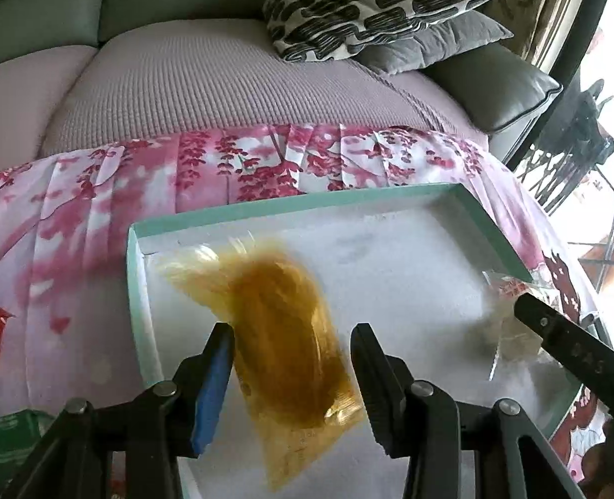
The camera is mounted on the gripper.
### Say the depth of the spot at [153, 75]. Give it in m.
Approximately 0.339 meters.

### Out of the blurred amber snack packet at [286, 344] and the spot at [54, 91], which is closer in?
The blurred amber snack packet at [286, 344] is nearer the lens.

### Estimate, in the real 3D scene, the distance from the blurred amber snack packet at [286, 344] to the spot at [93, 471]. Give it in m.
It comes to 0.085 meters.

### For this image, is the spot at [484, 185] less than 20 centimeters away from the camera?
no

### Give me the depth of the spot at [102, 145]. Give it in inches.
The camera is 10.2 inches from the spot at [102, 145].

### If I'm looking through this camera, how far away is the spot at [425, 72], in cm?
The spot at [425, 72] sits about 56.4 centimeters away.

